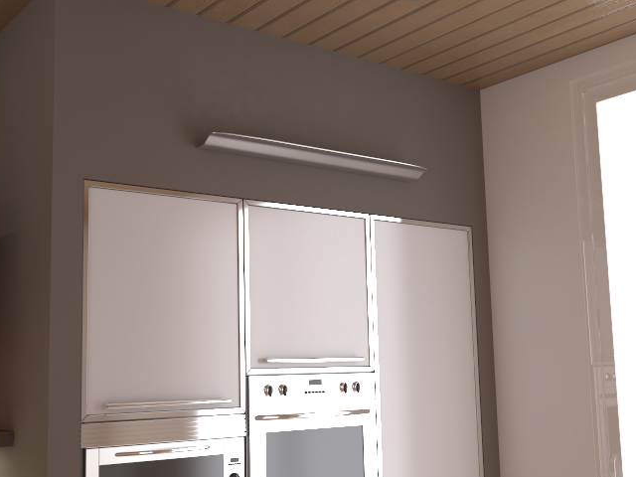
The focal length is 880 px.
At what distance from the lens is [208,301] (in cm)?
307

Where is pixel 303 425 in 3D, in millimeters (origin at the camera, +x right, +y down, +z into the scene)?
(-52, 685, 3216)

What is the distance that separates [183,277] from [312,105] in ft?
2.95

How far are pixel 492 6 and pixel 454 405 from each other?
164 centimetres

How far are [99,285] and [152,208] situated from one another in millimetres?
325

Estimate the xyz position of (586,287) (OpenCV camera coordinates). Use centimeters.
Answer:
(109, 20, 353)

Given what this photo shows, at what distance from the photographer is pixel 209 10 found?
3161 mm

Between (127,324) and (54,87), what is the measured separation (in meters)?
0.79

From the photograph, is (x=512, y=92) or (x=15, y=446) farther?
(x=512, y=92)

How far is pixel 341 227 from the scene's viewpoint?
3475mm

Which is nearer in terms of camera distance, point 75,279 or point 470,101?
point 75,279

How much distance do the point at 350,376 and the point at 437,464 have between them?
59 centimetres

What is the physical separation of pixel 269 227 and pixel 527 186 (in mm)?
1234

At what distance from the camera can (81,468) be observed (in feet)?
8.95

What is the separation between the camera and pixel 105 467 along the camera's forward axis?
2.76m

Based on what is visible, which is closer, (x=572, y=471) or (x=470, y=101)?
(x=572, y=471)

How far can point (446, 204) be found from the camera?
12.6ft

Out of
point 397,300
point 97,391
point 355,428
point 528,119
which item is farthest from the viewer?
point 528,119

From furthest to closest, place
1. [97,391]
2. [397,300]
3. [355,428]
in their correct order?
[397,300] → [355,428] → [97,391]

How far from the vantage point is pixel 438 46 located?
3.53 m

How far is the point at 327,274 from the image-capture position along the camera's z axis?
3399 millimetres

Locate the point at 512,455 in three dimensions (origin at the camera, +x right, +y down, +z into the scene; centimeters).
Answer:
(84, 94, 377)

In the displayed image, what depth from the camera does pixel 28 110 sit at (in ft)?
9.87
